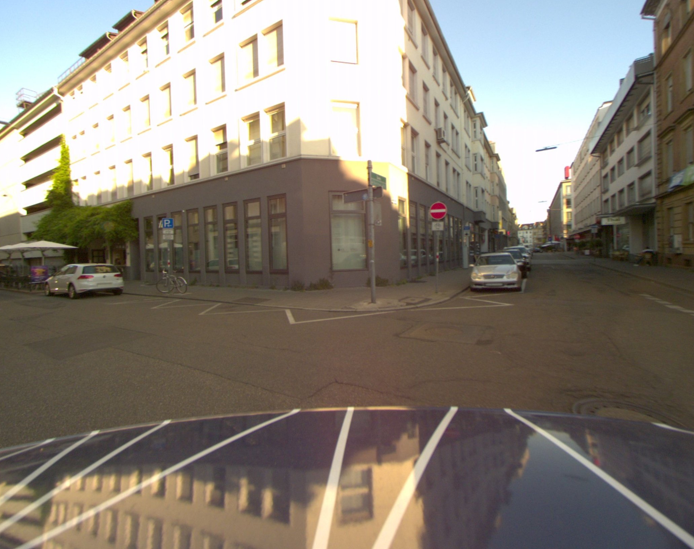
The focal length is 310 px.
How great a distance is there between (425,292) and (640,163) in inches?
887

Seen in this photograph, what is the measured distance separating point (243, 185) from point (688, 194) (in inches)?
884

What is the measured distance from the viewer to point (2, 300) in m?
14.2

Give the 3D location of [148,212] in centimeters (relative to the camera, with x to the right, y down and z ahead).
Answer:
(-1143, -358, 1753)

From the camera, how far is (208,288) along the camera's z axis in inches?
583

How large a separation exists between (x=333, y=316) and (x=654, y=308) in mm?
8485

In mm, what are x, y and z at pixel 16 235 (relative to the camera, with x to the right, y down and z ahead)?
(-32870, -3915, 30655)

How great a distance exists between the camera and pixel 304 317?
830 centimetres

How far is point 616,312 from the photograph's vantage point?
743 cm

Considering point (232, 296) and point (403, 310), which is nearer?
point (403, 310)

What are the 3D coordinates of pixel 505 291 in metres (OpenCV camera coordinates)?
(5.46, 0.55, 10.47)

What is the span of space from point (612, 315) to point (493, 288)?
3645 mm

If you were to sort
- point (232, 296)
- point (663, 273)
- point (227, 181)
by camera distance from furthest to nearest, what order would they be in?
point (663, 273)
point (227, 181)
point (232, 296)

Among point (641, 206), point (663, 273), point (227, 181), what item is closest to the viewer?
point (227, 181)

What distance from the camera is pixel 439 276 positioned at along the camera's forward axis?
1753 cm

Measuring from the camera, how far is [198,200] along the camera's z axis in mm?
14896

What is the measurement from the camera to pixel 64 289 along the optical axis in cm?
1301

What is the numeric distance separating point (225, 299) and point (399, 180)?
870 cm

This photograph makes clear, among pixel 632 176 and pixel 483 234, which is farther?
pixel 483 234

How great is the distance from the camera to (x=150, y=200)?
1731 cm

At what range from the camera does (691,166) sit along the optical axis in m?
15.5

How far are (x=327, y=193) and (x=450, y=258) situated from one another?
12470mm
